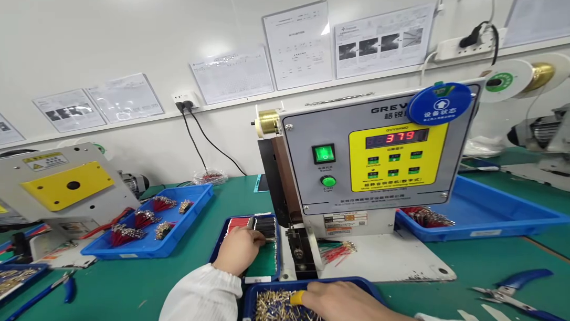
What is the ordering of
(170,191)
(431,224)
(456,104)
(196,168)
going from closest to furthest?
(456,104) → (431,224) → (170,191) → (196,168)

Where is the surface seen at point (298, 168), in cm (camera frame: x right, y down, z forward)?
(1.6, 1.3, 21.4)

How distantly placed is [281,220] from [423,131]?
9.81 inches

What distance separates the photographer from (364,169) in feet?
0.72

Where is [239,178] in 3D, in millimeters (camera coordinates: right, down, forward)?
(-233, 124, 815)

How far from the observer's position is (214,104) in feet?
2.18

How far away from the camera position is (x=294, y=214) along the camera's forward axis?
297mm

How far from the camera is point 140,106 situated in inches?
25.15

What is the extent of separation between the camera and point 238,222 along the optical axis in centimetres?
48.0

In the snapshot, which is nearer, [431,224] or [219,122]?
[431,224]

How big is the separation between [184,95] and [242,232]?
26.41 inches

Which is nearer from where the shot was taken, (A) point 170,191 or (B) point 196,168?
(A) point 170,191

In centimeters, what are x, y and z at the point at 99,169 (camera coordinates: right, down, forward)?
(-57.9, 4.0, 43.8)

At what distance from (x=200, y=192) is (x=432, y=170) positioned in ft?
2.39

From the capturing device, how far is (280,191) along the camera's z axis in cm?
28.2

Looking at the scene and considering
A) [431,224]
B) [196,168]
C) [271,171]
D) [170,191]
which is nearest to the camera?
[271,171]

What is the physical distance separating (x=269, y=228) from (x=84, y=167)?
589 mm

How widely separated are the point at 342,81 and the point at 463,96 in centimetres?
58.4

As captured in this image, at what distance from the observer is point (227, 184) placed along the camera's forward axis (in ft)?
2.54

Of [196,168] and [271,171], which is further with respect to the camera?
[196,168]

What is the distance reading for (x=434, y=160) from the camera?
0.717 ft

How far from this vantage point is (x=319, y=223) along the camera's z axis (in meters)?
0.39

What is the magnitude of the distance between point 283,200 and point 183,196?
61.9cm
